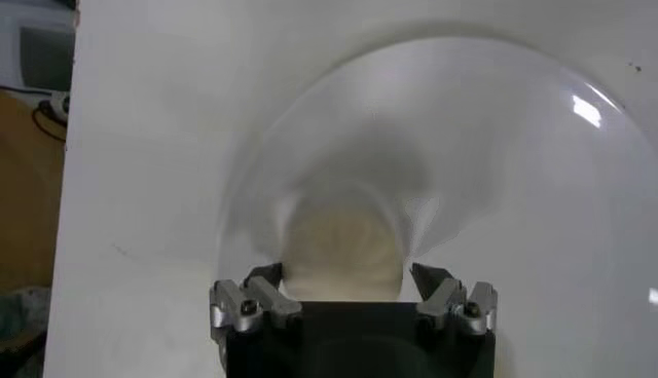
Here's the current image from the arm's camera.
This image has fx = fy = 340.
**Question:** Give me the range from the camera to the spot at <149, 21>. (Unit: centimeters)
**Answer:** 23.6 centimeters

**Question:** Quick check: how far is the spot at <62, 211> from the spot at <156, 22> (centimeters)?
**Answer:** 15.1 centimeters

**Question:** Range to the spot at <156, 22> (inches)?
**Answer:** 9.3 inches

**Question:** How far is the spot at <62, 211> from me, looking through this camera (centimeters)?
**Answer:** 24.0 centimeters

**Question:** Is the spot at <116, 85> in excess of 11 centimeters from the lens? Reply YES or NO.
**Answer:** YES

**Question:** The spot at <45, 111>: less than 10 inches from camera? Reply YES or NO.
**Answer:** NO

